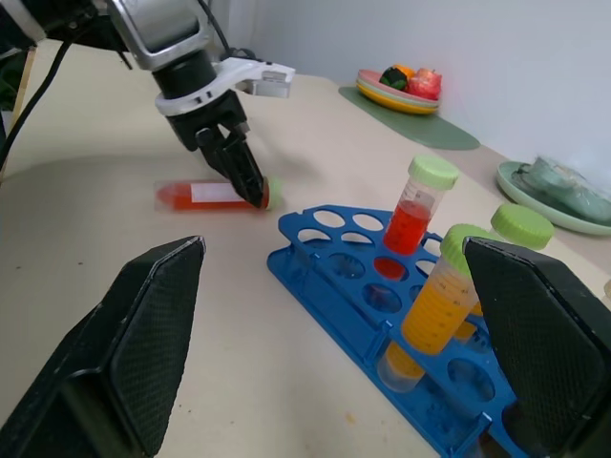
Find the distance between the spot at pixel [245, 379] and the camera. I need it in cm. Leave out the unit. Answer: 22.9
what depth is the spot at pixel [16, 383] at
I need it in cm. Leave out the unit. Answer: 19.6
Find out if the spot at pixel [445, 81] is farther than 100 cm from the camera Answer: No
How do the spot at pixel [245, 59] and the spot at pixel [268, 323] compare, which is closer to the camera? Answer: spot at pixel [268, 323]
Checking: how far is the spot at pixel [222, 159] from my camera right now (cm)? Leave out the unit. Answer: 32.7
